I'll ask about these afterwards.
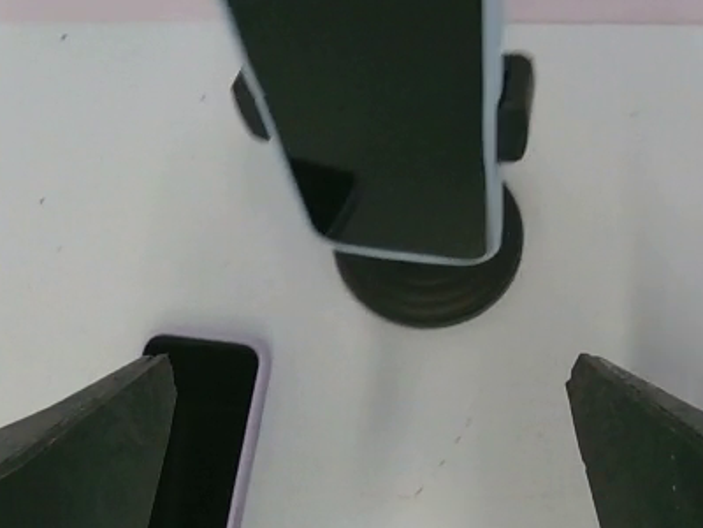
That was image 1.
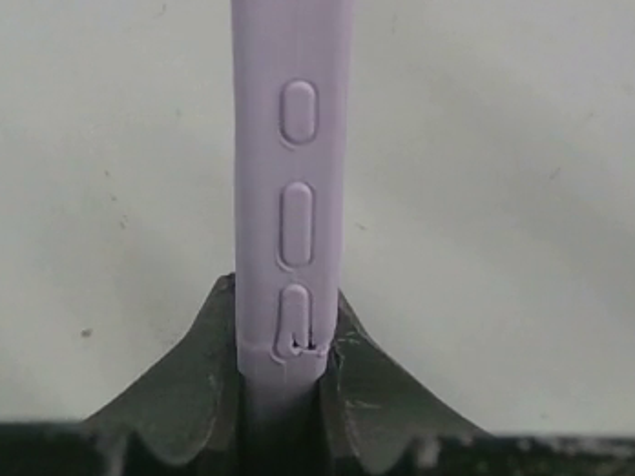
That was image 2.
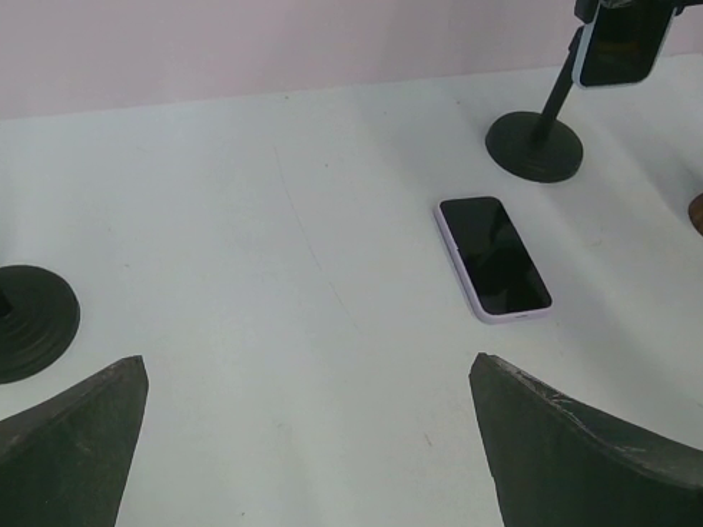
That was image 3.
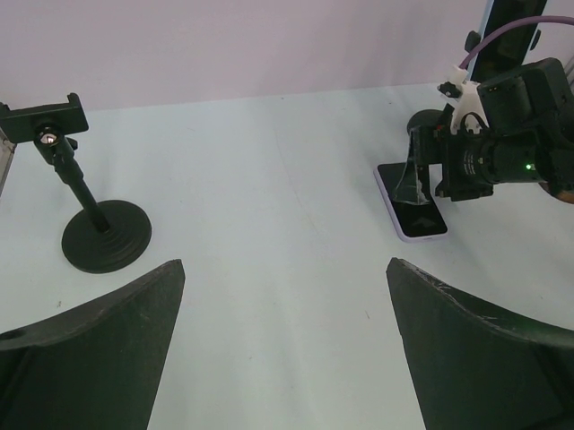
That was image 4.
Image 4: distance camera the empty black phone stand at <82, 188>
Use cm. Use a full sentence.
The z-distance from the camera to the empty black phone stand at <82, 188> is 39.8 cm.
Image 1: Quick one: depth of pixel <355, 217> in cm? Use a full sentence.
The depth at pixel <355, 217> is 25.6 cm.
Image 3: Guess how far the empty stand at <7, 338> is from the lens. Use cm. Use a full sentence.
Relative to the camera, the empty stand at <7, 338> sits at a depth of 42.6 cm.
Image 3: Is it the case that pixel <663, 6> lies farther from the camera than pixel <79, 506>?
yep
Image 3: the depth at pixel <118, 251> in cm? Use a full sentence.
Relative to the camera, pixel <118, 251> sits at a depth of 51.4 cm.
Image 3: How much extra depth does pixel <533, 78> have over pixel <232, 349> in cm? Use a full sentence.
The distance from the camera to pixel <533, 78> exceeds that to pixel <232, 349> by 31.3 cm.
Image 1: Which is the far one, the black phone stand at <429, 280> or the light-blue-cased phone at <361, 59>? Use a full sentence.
Given the black phone stand at <429, 280> and the light-blue-cased phone at <361, 59>, the farther one from the lens is the black phone stand.
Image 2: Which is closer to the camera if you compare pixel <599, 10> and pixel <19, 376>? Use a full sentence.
Weighing pixel <599, 10> against pixel <19, 376> for camera distance, the nearer is pixel <19, 376>.
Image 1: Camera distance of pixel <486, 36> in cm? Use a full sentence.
In camera coordinates, pixel <486, 36> has a depth of 17.2 cm.
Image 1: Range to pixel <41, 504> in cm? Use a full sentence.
The distance from the camera to pixel <41, 504> is 9.3 cm.
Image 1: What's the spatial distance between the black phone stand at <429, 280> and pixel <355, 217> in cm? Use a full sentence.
Going straight from the black phone stand at <429, 280> to pixel <355, 217> covers 14.3 cm.
